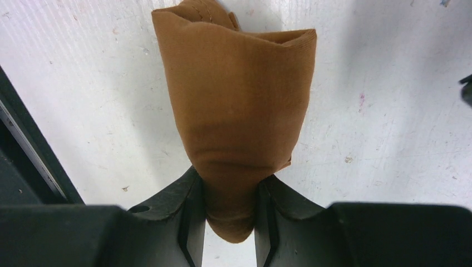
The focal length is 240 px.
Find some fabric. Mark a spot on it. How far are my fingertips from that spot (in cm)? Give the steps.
Where the fingertips would meet: pixel (229, 162), depth ≈ 14.9 cm
Fabric: pixel (240, 72), depth ≈ 7.9 cm
Forward = object depth - fingertip depth = 7.9 - 14.9 = -7.0 cm
Right of the fingertips ≈ 0.5 cm
Down from the fingertips ≈ -3.8 cm
Straight-line distance = √(forward² + right² + down²) = √((-7.0)² + 0.5² + (-3.8)²) = 8.0 cm
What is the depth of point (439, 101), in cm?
13.3
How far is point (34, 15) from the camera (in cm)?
11.3
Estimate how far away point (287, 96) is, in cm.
8.4
